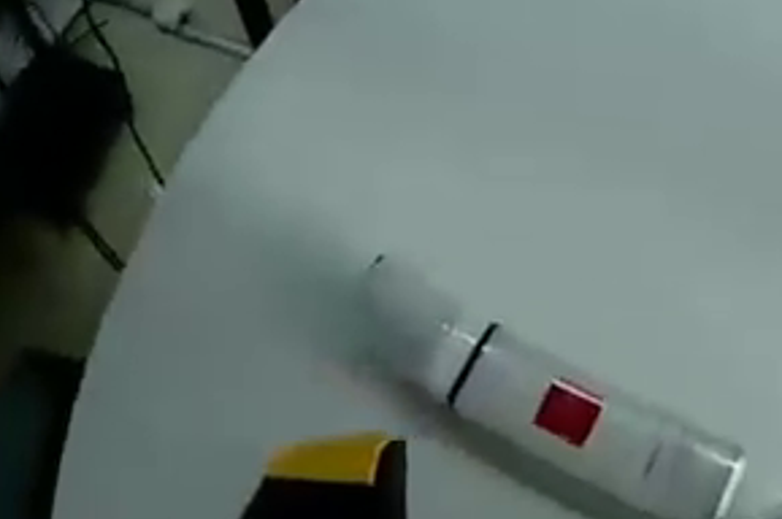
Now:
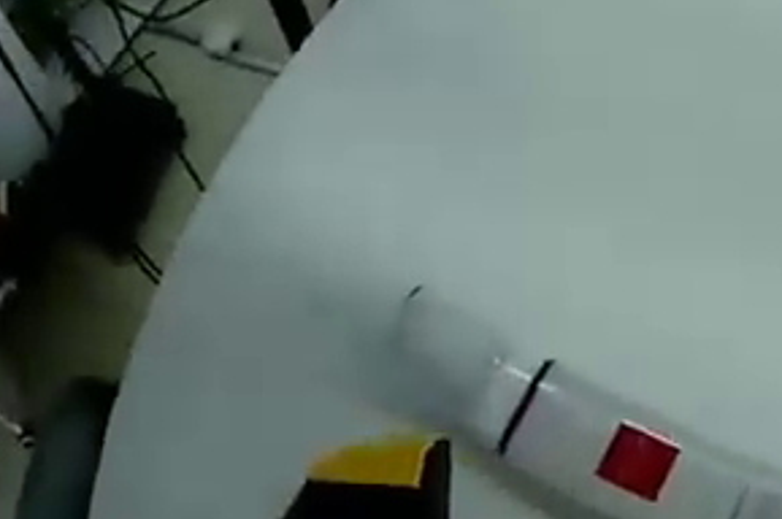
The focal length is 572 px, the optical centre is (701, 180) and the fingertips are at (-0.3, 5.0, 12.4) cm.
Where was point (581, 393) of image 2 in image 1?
[520, 354]
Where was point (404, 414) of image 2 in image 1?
[359, 372]
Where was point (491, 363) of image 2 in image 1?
[440, 329]
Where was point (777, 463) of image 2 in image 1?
[690, 417]
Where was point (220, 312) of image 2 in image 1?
[190, 278]
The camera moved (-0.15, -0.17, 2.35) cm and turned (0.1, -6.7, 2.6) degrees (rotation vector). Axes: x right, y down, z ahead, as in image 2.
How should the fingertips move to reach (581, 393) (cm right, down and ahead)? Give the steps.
Match in image 1: (520, 354)
Lens distortion: large, but it has little effect on this depth
With the camera's turn undone = (520, 354) rotated by (-0.1, 6.7, -2.6) degrees = (599, 356)
Disparity in y = 356 - 393 = -37 px
Pixels from centre = 356 - 180 = 176 px
Depth = (focal length × move down - pixels from centre × move ahead) / disparity = (572 × (-0.17) - 176 × 2.35) / (-37) = (-97.24 - 413.6) / (-37) = -510.84 / (-37) = 13.8 cm
Right of the camera ≈ -3.1 cm
Down from the camera ≈ 5.5 cm
Offset = (right, down, depth) - fingertips = (-3.1, 5.5, 13.8) - (-0.3, 5.0, 12.4) = (-2.8, 0.5, 1.4) cm
Between the fingers? maybe
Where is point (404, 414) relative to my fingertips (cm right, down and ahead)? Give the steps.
Match in image 1: (359, 372)
Lens distortion: too large to triangulate
Estimated depth ≈ 13.6 cm
Right of the camera ≈ -8.4 cm
Down from the camera ≈ 6.6 cm
Offset = (right, down, depth) - fingertips = (-8.4, 6.6, 13.6) - (-0.3, 5.0, 12.4) = (-8.1, 1.6, 1.2) cm
Between the fingers? no
